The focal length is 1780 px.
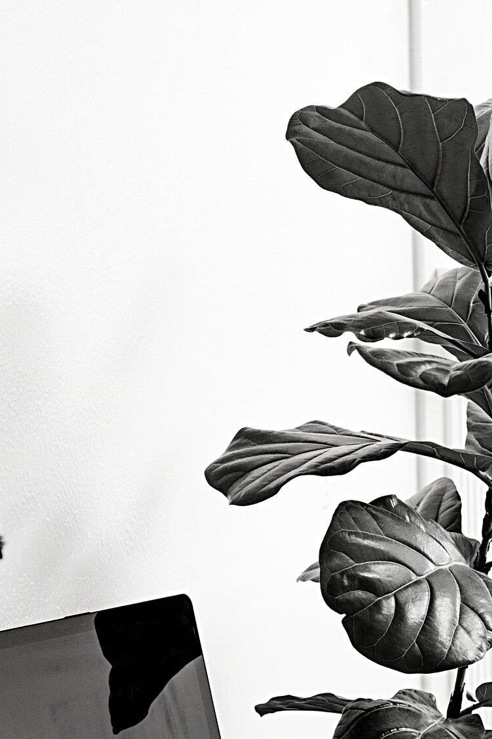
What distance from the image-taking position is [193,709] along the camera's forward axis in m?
1.99

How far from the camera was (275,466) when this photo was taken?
2013 millimetres

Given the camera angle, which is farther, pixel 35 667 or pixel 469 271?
pixel 469 271

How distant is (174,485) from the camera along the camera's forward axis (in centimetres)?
232

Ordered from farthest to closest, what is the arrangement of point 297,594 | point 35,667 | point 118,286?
point 297,594, point 118,286, point 35,667

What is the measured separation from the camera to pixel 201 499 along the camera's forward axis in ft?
7.81

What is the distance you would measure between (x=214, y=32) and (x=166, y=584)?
74cm

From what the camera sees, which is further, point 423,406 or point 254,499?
point 423,406

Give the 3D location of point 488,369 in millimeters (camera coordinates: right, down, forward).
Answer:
(273, 0, 2009)

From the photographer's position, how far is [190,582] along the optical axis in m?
2.35

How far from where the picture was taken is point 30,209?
2.01m

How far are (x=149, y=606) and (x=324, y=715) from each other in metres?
0.82

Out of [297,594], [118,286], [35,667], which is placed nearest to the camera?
[35,667]

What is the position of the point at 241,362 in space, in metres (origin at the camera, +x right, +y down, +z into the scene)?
(-0.01, -0.01, 2.48)

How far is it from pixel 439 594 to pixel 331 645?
0.81m

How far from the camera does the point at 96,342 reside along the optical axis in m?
2.14

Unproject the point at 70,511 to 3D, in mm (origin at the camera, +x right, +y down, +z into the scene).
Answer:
(-206, 166, 2082)

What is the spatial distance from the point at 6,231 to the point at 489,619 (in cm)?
68

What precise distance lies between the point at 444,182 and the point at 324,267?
59 centimetres

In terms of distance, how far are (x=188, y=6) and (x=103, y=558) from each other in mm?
732

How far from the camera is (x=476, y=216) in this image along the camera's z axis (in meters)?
2.12

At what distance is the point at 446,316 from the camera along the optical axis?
7.18 ft

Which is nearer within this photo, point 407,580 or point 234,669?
point 407,580
